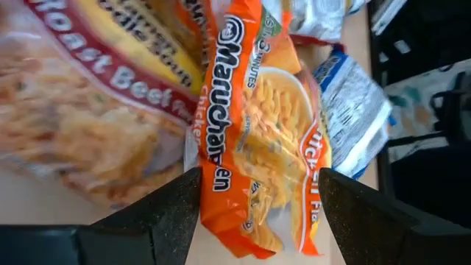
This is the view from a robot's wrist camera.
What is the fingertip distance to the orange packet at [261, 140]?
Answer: 1.8 centimetres.
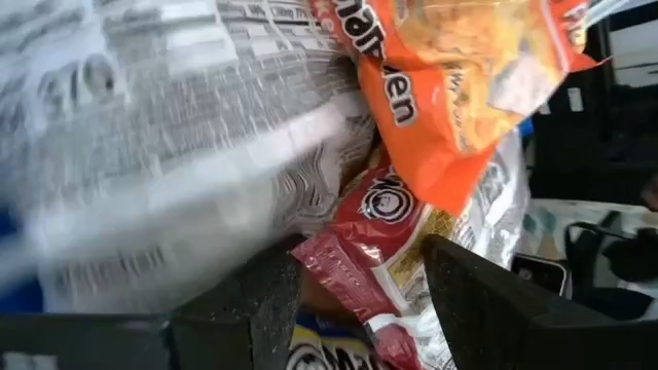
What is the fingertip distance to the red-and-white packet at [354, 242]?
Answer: 1.8 centimetres.
